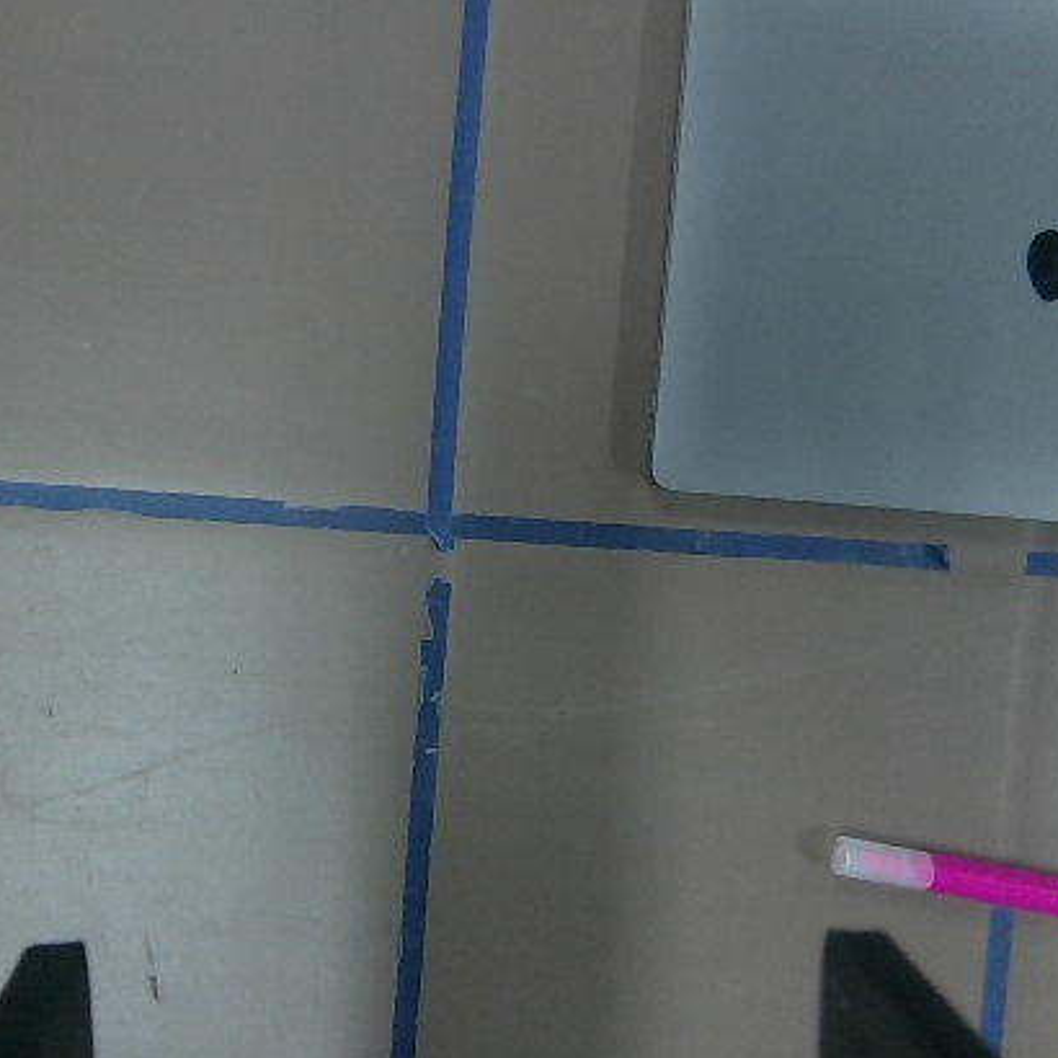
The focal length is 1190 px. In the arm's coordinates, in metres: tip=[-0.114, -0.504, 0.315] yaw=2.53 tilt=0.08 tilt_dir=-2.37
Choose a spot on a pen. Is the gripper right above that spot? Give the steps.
Pen: pixel (994, 881)
Spot straight below the gripper: (376, 652)
Error right in the picture ≈ 0.246 m
Error up in the picture ≈ -0.094 m
Picture right, in the arm's axes = (cos(yaw), sin(yaw)) = (cos(2.53), sin(2.53)) = (-0.819, 0.574)
Picture up, in the arm's axes = (-sin(yaw), cos(yaw)) = (-0.574, -0.819)
Move = error right × picture right + error up × picture up = 0.246 × (-0.819, 0.574) + (-0.094) × (-0.574, -0.819) = (-0.148, 0.218) m
Target = tip + move = (-0.114, -0.504) + (-0.148, 0.218) = (-0.262, -0.286) m
Distance to move = √((-0.148)² + 0.218²) = 0.263 m
Lined up (within 0.02 m)? 0.263 ≥ 0.02, so no
